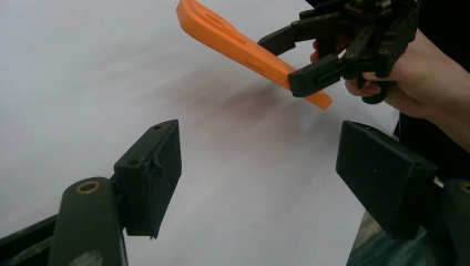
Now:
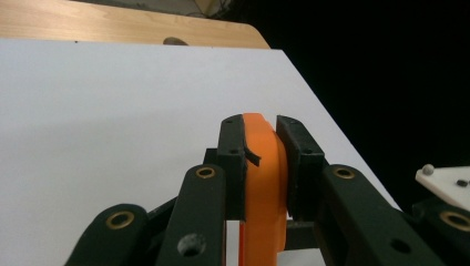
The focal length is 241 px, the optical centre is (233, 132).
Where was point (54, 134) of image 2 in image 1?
[38, 14]
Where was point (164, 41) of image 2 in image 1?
out of view
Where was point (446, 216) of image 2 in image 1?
on the gripper
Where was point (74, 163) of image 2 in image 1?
[66, 34]
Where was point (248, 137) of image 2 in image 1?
moved
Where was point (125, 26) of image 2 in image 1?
out of view
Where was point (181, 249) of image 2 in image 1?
on the gripper
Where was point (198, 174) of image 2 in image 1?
on the gripper
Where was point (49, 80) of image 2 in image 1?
out of view
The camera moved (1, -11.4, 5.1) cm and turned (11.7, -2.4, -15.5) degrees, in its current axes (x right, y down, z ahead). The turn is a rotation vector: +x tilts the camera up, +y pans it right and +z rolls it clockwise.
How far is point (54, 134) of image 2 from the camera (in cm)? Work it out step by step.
Match in image 1: (38, 14)
Lens distortion: small
Without the rotation = (38, 14) rotated by (-11.7, 2.4, 15.5) degrees = (98, 32)
Shift in y = 32 - 134 = -102 px
Pixels from centre = 32 - 132 = -100 px
Depth = (focal length * move down - pixels from centre * move ahead) / shift = (241 * (-11.4) - (-100) * 5.1) / (-102) = (-2747.4 - (-510)) / (-102) = -2237.4 / (-102) = 21.9 cm
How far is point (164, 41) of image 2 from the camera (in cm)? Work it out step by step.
Match in image 1: out of view, so can't triangulate
Depth ~ 38.8 cm
